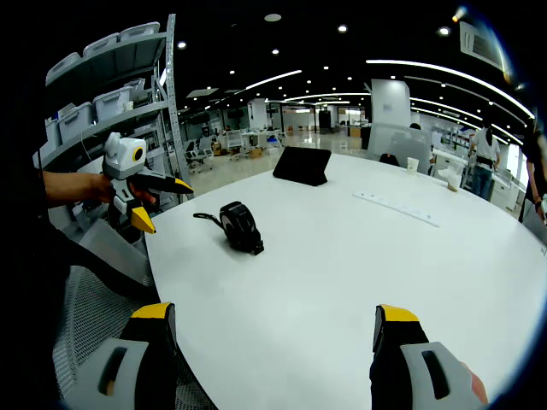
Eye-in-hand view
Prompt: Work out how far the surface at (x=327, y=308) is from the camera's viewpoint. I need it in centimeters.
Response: 22.7 cm

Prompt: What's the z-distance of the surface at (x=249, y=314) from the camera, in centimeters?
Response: 22.8 cm

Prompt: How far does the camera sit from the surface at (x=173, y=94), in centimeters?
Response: 71.1 cm

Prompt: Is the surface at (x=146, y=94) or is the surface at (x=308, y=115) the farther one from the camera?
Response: the surface at (x=308, y=115)

